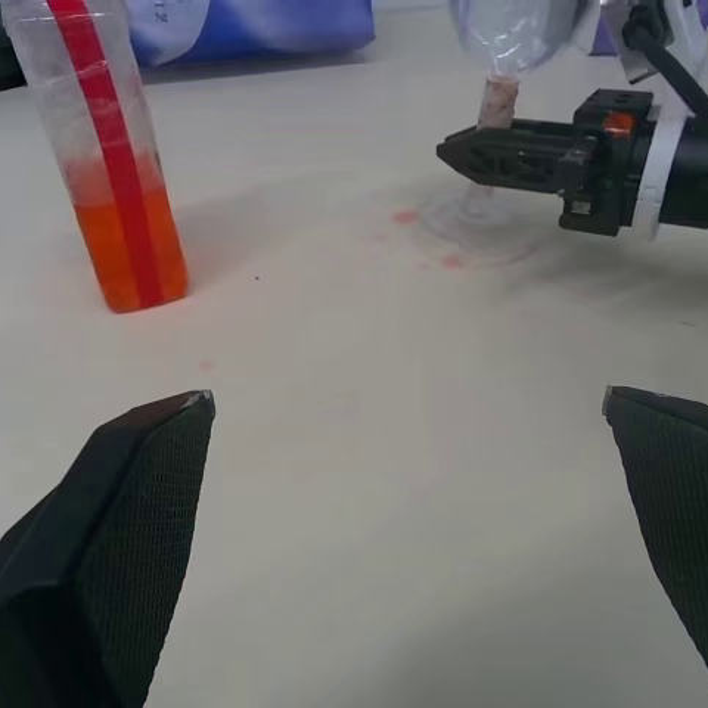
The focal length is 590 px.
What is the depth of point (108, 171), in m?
0.234
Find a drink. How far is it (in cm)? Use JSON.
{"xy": [126, 252], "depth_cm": 26.1}
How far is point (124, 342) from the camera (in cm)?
27.2
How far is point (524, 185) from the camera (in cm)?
28.4
